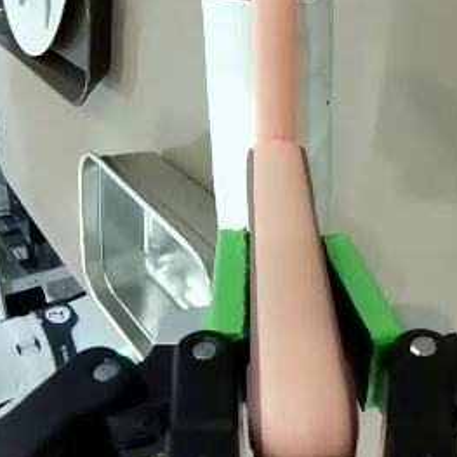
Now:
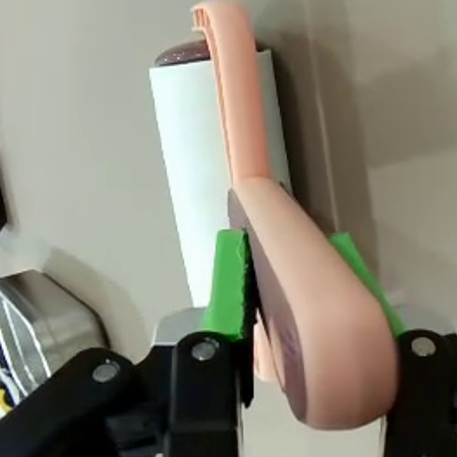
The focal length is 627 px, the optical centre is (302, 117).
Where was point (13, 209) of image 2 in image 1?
[128, 63]
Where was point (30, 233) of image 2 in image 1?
[151, 102]
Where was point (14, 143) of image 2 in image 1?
out of view
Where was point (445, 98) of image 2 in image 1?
out of view
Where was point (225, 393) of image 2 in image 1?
on the gripper
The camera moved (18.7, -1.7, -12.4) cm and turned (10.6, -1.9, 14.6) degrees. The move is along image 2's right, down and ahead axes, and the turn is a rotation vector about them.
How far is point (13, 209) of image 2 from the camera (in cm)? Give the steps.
In image 1: (128, 63)
Lens distortion: too large to triangulate
Estimated depth ≈ 60.2 cm
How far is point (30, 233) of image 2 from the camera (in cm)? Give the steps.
In image 1: (151, 102)
Lens distortion: too large to triangulate
Estimated depth ≈ 57.1 cm
